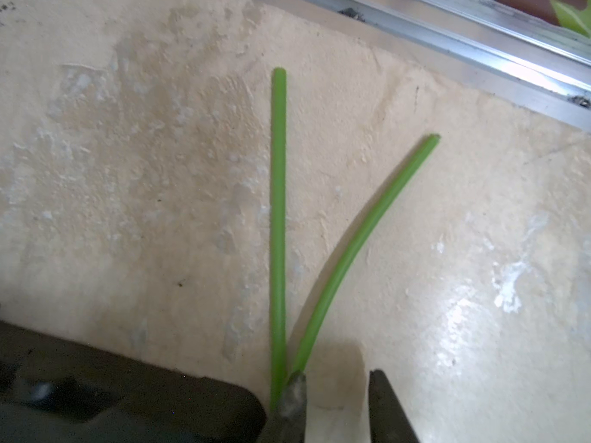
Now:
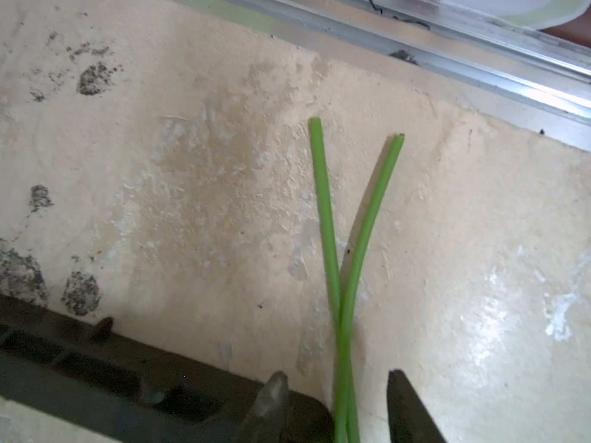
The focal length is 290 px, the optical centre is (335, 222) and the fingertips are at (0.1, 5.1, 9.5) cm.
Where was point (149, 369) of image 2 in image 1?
[33, 362]
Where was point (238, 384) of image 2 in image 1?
[149, 375]
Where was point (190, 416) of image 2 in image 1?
[78, 414]
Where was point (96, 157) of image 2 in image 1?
out of view
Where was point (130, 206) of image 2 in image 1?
[21, 169]
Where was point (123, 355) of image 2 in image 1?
[3, 346]
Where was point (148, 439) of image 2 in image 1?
out of view
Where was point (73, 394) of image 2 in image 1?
out of view
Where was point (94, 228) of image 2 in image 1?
out of view
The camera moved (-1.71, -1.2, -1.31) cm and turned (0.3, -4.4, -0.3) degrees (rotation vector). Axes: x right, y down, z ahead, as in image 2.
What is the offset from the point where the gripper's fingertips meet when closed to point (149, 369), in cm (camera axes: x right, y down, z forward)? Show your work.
Same point in image 1: (33, 362)
Lens distortion: small
With the camera's turn undone = (33, 362) rotated by (-0.3, 4.4, 0.3) degrees = (75, 352)
Parallax in x = 75 - 149 = -74 px
Pixels from centre = 75 - 335 = -260 px
Depth = (focal length * move right - pixels from centre * move ahead) / parallax = (290 * (-1.71) - (-260) * (-1.31)) / (-74) = (-495.9 - 340.6) / (-74) = -836.5 / (-74) = 11.3 cm
Right of the camera ~ -7.3 cm
Down from the camera ~ 5.4 cm
From the fingertips = (right, down, depth) - fingertips = (-7.3, 5.4, 11.3) - (0.1, 5.1, 9.5) = (-7.4, 0.3, 1.8) cm
Is that point where the fingertips would close? no
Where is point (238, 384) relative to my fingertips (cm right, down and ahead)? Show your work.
Same point in image 1: (149, 375)
Lens distortion: small
With the camera's turn undone = (149, 375) rotated by (-0.3, 4.4, 0.3) degrees = (178, 369)
Parallax in x = 178 - 238 = -60 px
Pixels from centre = 178 - 335 = -157 px
Depth = (focal length * move right - pixels from centre * move ahead) / parallax = (290 * (-1.71) - (-157) * (-1.31)) / (-60) = (-495.9 - 205.67) / (-60) = -701.57 / (-60) = 11.7 cm
Right of the camera ~ -3.9 cm
Down from the camera ~ 6.1 cm
From the fingertips = (right, down, depth) - fingertips = (-3.9, 6.1, 11.7) - (0.1, 5.1, 9.5) = (-4.0, 1.0, 2.2) cm
Is that point where the fingertips would close? no
